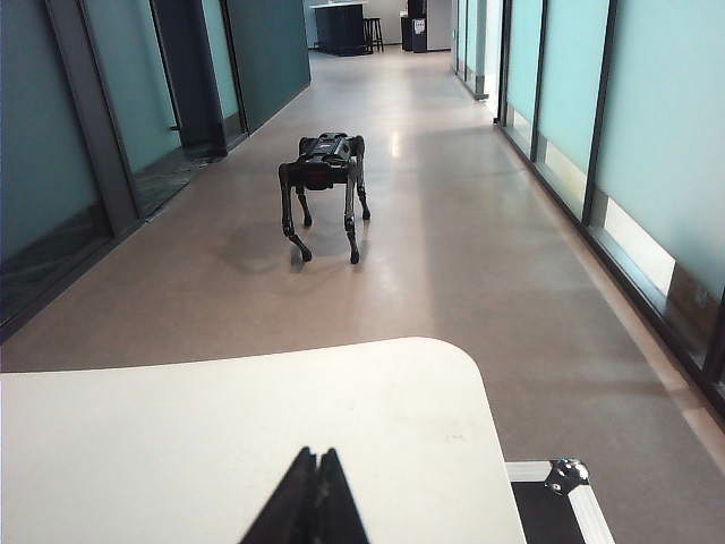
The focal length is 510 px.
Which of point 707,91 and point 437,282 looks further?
point 437,282

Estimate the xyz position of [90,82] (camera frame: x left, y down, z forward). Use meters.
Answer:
(1.308, -0.882, 2.426)

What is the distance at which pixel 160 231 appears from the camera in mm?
2757

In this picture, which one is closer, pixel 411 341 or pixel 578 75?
pixel 411 341

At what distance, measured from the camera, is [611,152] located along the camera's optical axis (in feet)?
6.78

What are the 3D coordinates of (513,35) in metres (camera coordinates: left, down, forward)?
(-1.041, -1.688, 3.725)

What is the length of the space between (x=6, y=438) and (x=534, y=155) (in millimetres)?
3271

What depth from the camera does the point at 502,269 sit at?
2.15 meters

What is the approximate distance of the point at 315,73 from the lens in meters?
7.36

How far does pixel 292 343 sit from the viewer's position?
175.3 centimetres

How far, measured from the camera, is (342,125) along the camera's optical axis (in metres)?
4.86

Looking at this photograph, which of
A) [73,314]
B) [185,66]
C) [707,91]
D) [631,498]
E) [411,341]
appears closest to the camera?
[411,341]

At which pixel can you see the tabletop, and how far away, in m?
(228, 421), 0.355 m

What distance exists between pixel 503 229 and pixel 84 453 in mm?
2362

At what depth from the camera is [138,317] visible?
6.456ft

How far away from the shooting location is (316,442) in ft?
1.09

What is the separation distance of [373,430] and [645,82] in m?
1.85

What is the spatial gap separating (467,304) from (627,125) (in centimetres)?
88.3
